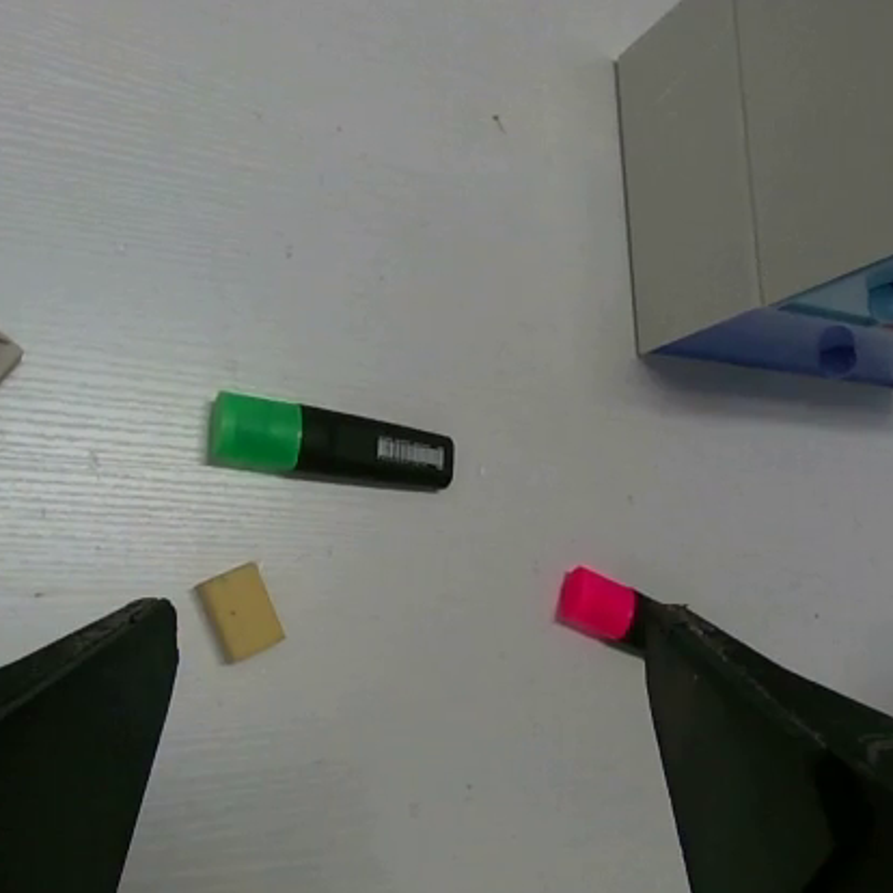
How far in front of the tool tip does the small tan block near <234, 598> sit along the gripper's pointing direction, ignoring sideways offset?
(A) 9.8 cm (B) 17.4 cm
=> A
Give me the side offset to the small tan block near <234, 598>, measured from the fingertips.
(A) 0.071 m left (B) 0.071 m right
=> A
